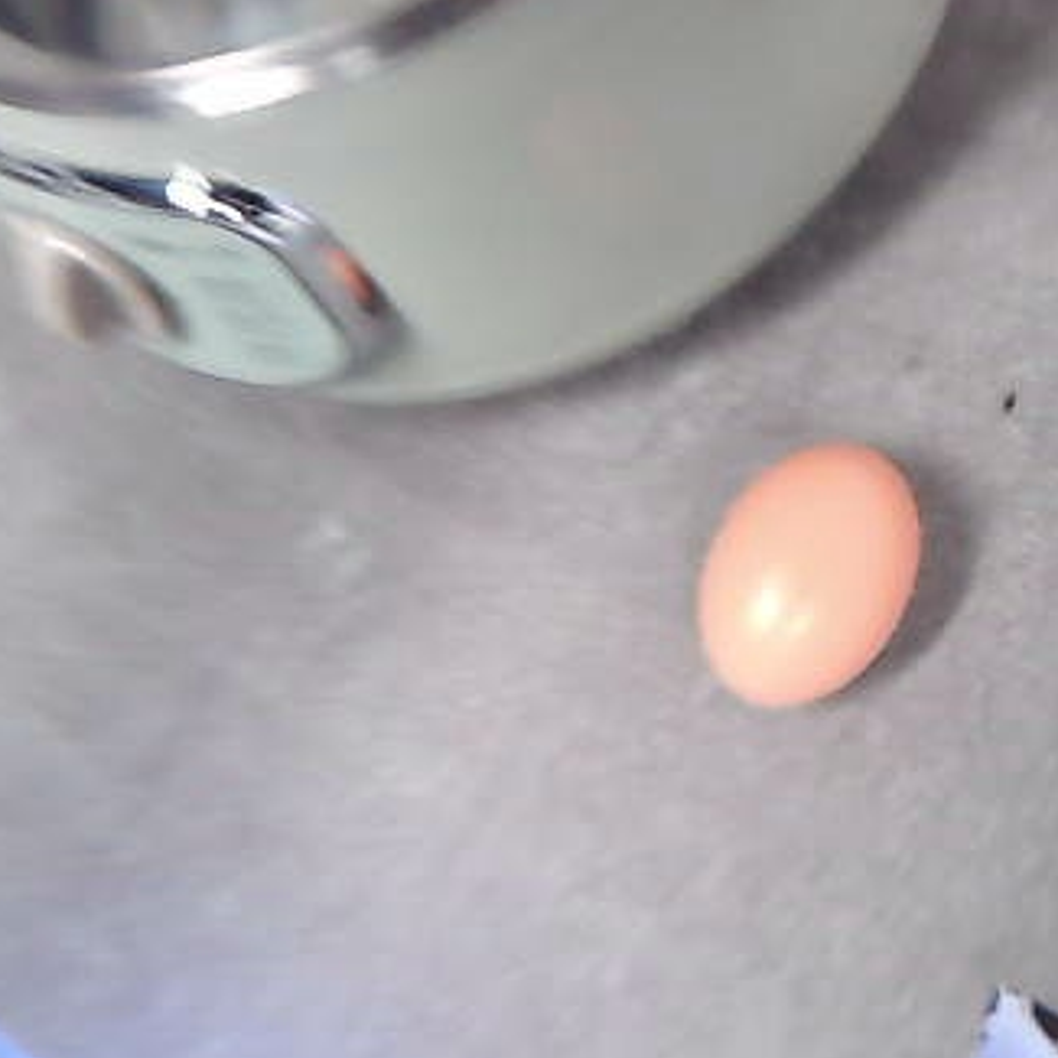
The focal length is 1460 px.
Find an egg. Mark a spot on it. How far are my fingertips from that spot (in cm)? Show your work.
Where the fingertips would meet: pixel (473, 1023), depth ≈ 13.4 cm
Egg: pixel (815, 551), depth ≈ 30.2 cm
Ahead = object depth - fingertip depth = 30.2 - 13.4 = 16.8 cm
Right of the fingertips ≈ 7.0 cm
Down from the fingertips ≈ -6.5 cm
Total distance = √(ahead² + right² + down²) = √(16.8² + 7.0² + (-6.5)²) = 19.3 cm
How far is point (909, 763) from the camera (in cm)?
32.1
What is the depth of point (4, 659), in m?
0.41
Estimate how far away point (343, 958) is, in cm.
35.4
